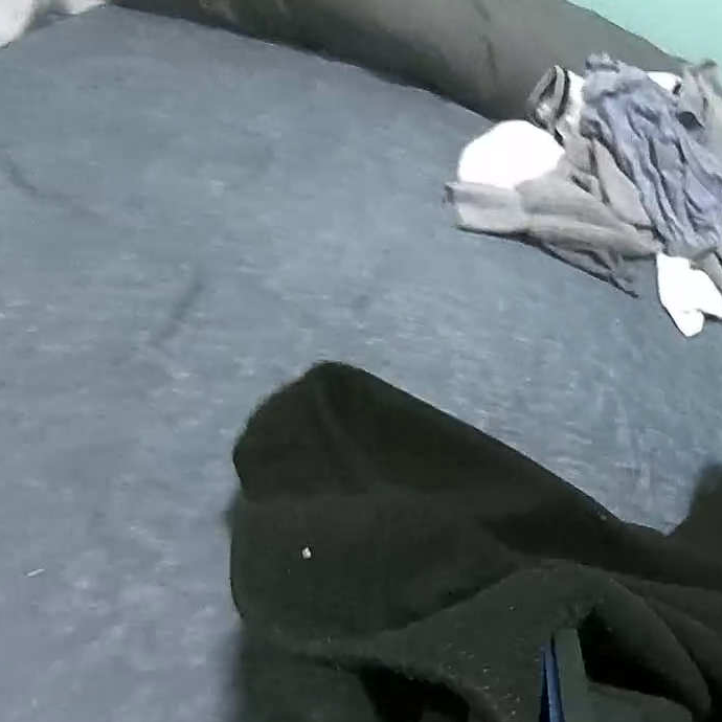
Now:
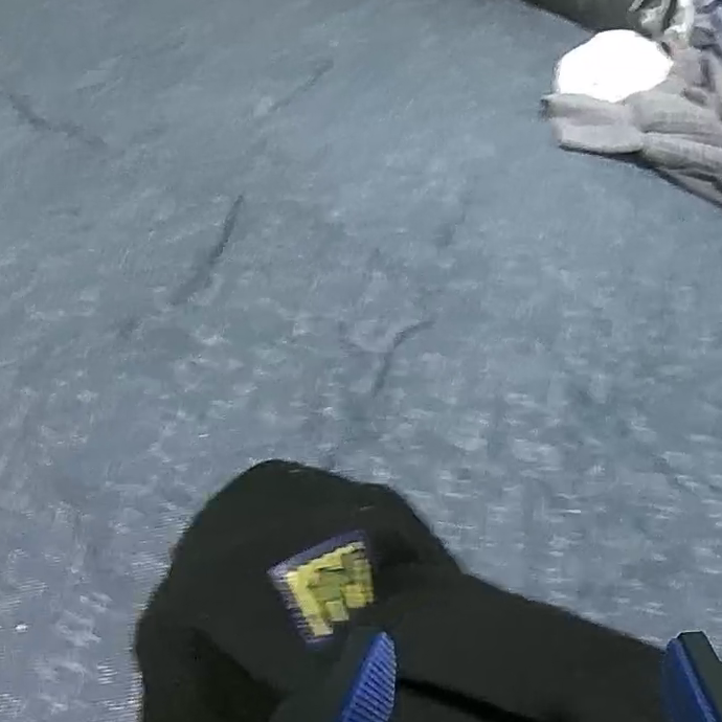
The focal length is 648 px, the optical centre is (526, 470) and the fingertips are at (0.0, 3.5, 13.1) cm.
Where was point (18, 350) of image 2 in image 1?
[30, 371]
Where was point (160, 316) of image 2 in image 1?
[141, 354]
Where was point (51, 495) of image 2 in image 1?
[63, 478]
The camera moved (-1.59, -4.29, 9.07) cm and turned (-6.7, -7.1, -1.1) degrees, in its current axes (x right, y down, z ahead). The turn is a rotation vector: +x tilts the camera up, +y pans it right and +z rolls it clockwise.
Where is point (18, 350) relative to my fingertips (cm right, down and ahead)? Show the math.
Same point in image 1: (30, 371)
Lens distortion: too large to triangulate
Estimated depth ~ 22.7 cm
Right of the camera ~ -23.5 cm
Down from the camera ~ -5.6 cm
From the fingertips = (right, down, depth) - fingertips = (-23.5, -5.6, 22.7) - (0.0, 3.5, 13.1) = (-23.5, -9.1, 9.6) cm
Between the fingers? no
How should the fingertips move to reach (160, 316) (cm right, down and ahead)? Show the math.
Same point in image 1: (141, 354)
Lens distortion: too large to triangulate
Estimated depth ~ 26.8 cm
Right of the camera ~ -17.5 cm
Down from the camera ~ -7.4 cm
From the fingertips = (right, down, depth) - fingertips = (-17.5, -7.4, 26.8) - (0.0, 3.5, 13.1) = (-17.5, -10.9, 13.7) cm
Between the fingers? no
